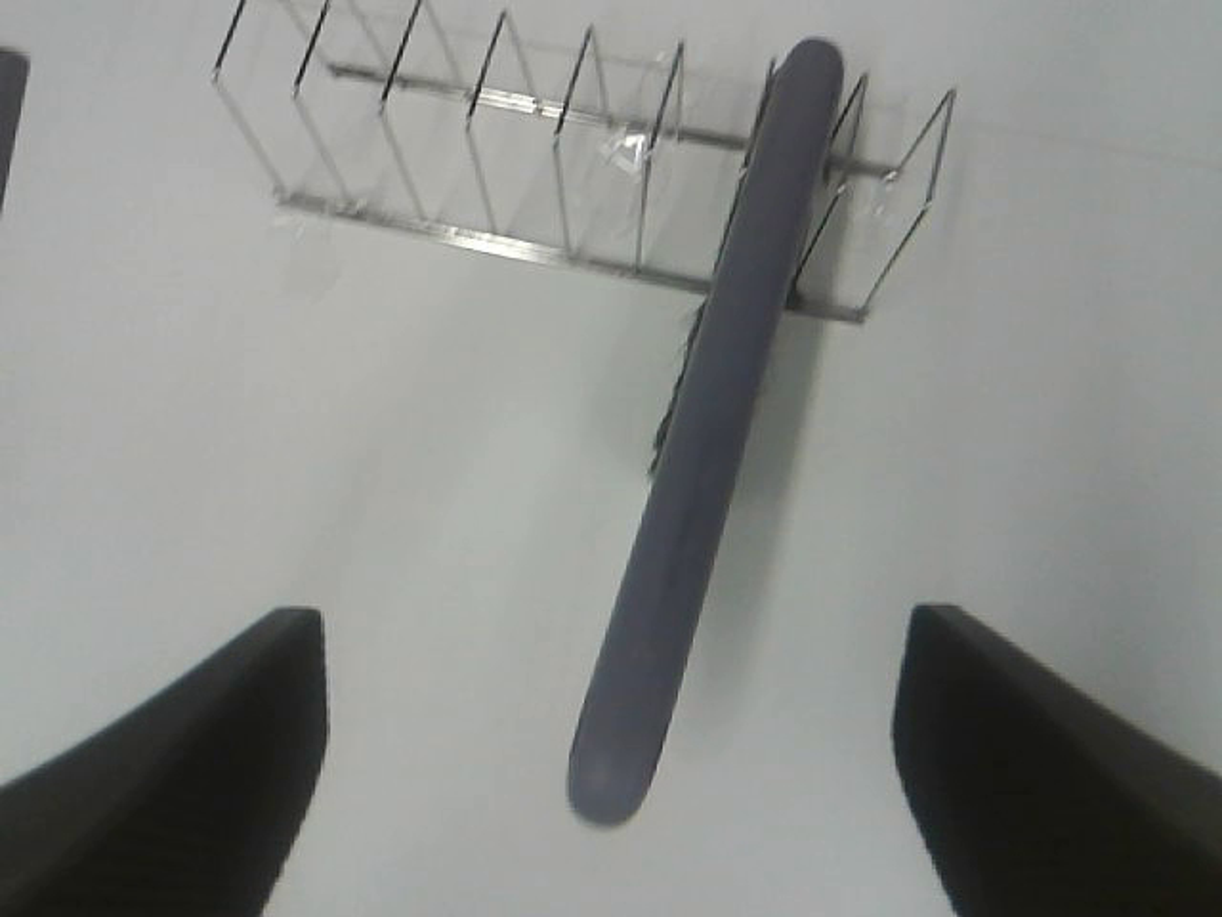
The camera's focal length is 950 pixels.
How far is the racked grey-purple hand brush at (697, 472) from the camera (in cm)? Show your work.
True size ≈ 31.3 cm
Endpoints: (593, 824), (826, 40)
Apparent size = √((826 - 593)² + (824 - 40)²) = 818 px
Distance from the camera = focal length × true size / apparent size = 950 × 31.3 / 818 = 36.4 cm
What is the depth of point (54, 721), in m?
0.438
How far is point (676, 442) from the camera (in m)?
0.339
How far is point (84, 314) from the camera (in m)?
0.478
